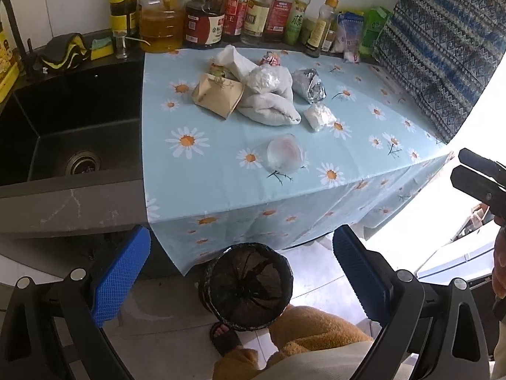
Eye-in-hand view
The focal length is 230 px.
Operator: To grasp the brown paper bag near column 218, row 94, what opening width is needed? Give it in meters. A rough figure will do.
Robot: 0.08 meters
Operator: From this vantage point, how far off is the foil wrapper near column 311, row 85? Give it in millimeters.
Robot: 435 millimeters
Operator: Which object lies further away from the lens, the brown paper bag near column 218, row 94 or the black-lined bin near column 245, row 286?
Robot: the black-lined bin
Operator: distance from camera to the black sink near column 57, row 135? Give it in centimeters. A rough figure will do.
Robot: 51 centimeters
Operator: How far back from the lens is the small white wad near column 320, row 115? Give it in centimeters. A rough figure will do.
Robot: 40 centimeters
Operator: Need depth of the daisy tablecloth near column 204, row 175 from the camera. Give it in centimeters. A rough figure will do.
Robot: 33 centimeters
